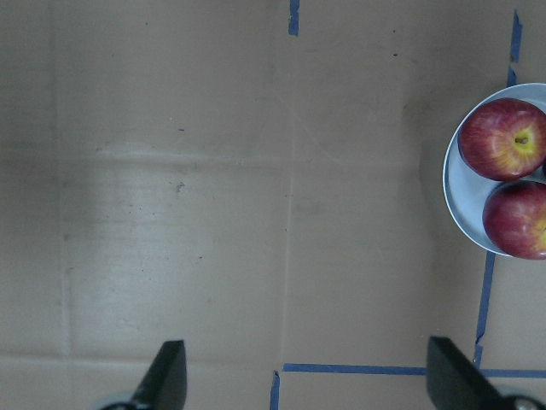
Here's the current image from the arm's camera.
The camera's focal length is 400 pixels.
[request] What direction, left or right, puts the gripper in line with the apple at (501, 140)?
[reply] right
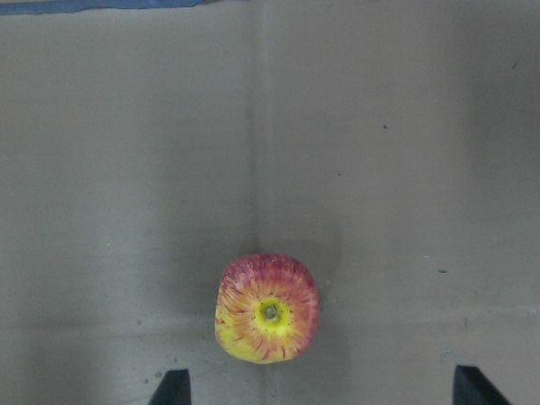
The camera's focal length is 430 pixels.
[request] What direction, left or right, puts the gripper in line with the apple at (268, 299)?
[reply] left
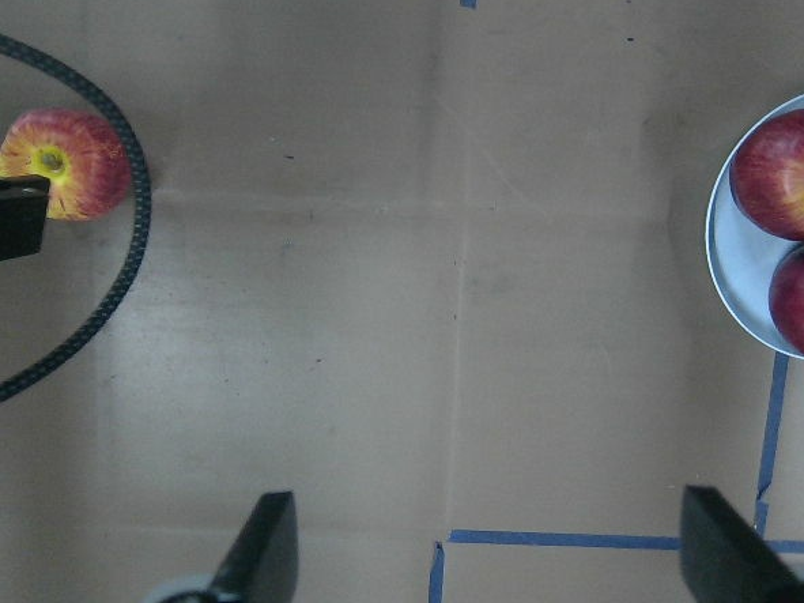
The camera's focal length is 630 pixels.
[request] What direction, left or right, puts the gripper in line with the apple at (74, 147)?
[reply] left
